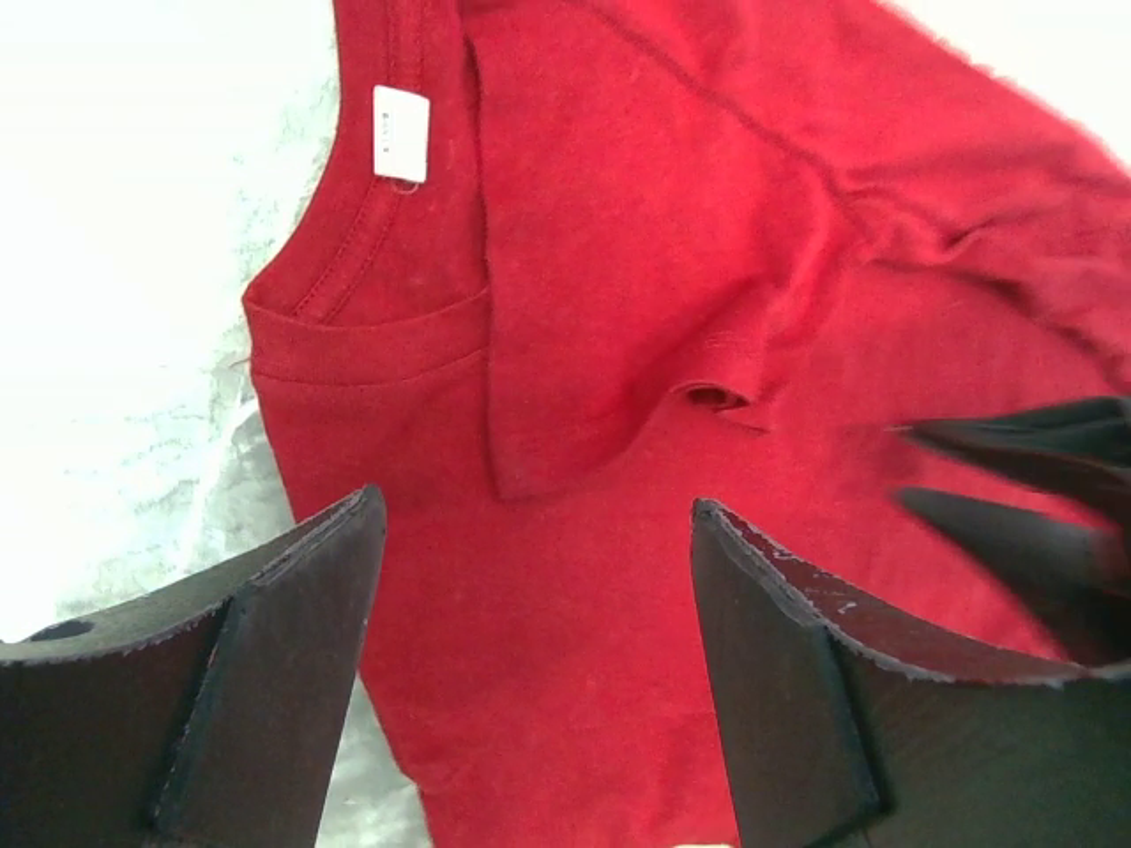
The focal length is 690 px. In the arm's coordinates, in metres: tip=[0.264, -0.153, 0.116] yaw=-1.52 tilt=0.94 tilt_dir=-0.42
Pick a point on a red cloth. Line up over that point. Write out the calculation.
Red cloth: at (713, 242)
Where the gripper would land: (394, 460)
Gap right in the image ≈ 0.132 m
Gap up in the image ≈ 0.084 m
Image right, in the arm's axes = (cos(yaw), sin(yaw)) = (cos(-1.52), sin(-1.52)) = (0.051, -0.999)
Image up, in the arm's axes = (-sin(yaw), cos(yaw)) = (0.999, 0.051)
Move = gap right × image right + gap up × image up = 0.132 × (0.051, -0.999) + 0.084 × (0.999, 0.051) = (0.091, -0.128) m
New position = tip + move = (0.264, -0.153) + (0.091, -0.128) = (0.355, -0.281) m
Distance to move = √(0.091² + (-0.128)²) = 0.157 m
Lined up before moving (within 0.02 m)? 0.157 ≥ 0.02, so no
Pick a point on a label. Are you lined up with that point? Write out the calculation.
Label: at (398, 110)
Where the gripper would land: (394, 460)
Gap right in the image ≈ 0.000 m
Gap up in the image ≈ 0.113 m
Image right, in the arm's axes = (cos(yaw), sin(yaw)) = (cos(-1.52), sin(-1.52)) = (0.051, -0.999)
Image up, in the arm's axes = (-sin(yaw), cos(yaw)) = (0.999, 0.051)
Move = gap right × image right + gap up × image up = 0.000 × (0.051, -0.999) + 0.113 × (0.999, 0.051) = (0.113, 0.006) m
New position = tip + move = (0.264, -0.153) + (0.113, 0.006) = (0.377, -0.147) m
Distance to move = √(0.113² + 0.006²) = 0.113 m
Lined up (within 0.02 m)? 0.113 ≥ 0.02, so no
